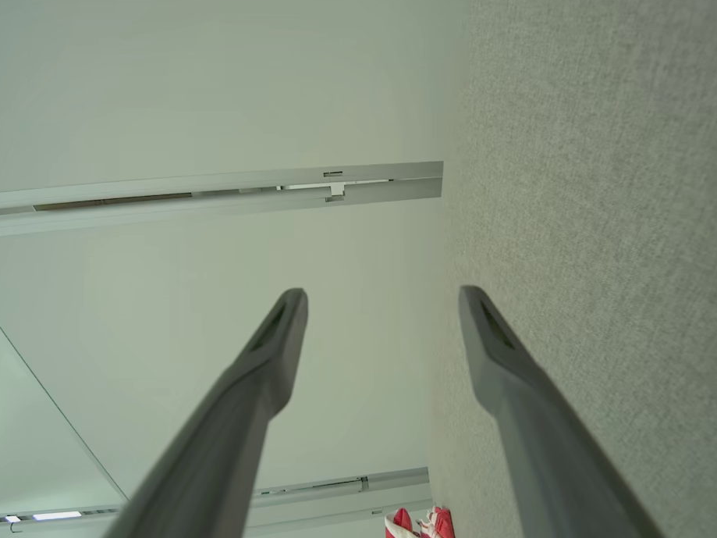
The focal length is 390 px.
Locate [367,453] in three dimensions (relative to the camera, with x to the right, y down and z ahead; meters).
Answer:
(0.030, 0.588, 1.220)

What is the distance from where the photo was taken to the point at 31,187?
0.700 meters

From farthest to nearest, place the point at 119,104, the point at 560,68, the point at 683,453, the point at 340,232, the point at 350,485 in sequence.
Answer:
the point at 350,485 → the point at 340,232 → the point at 119,104 → the point at 560,68 → the point at 683,453

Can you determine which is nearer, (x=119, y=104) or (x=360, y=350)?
(x=119, y=104)

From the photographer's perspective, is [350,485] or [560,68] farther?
[350,485]

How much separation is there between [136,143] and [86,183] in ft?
0.425

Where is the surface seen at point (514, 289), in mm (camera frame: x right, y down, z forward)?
(101, 13, 244)

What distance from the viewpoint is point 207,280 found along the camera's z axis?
0.833 metres

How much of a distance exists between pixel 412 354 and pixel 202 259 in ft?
1.852

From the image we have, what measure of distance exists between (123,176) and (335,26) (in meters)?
0.457

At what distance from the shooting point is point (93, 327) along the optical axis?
0.863m

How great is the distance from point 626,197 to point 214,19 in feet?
2.117

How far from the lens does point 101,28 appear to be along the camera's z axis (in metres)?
0.577

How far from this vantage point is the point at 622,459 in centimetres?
16.2

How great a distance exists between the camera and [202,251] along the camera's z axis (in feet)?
2.619

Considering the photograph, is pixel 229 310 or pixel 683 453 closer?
pixel 683 453

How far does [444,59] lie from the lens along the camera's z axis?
24.64 inches

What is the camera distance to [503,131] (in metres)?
0.241

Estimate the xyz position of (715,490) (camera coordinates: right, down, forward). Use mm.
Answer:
(120, 74, 120)

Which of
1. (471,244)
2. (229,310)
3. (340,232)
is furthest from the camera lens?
(229,310)

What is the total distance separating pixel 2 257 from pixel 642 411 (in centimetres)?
101.7

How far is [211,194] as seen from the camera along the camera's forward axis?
746 millimetres

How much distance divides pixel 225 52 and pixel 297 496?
1.286 m
